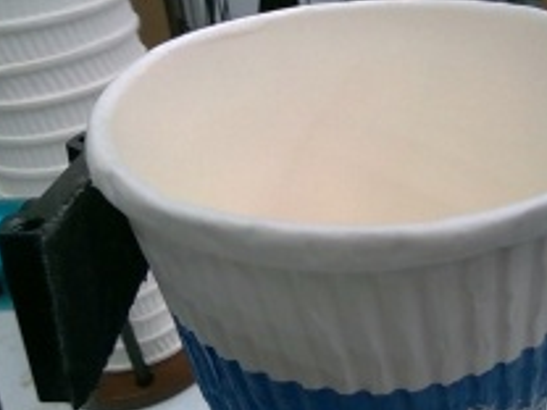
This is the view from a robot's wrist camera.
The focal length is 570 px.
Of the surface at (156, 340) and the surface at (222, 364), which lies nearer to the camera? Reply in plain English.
The surface at (222, 364) is nearer the lens.
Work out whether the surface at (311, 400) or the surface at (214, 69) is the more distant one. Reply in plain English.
I think the surface at (214, 69).
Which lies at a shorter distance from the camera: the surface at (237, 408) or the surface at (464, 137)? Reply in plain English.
The surface at (237, 408) is closest.
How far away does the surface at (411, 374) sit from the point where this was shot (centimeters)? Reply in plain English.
6 centimeters from the camera.
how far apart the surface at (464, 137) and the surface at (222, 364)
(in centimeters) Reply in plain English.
approx 6 centimeters
